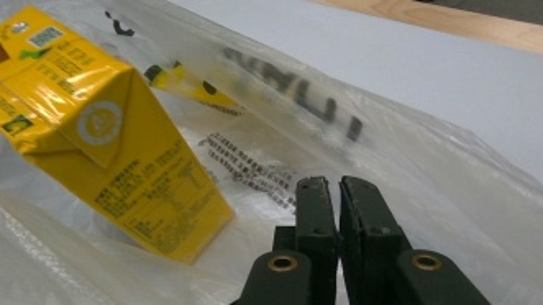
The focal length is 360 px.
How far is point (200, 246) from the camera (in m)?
0.19
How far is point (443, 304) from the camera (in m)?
0.06
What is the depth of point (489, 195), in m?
0.19
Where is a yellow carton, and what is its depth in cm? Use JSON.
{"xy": [68, 102], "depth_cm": 10.2}
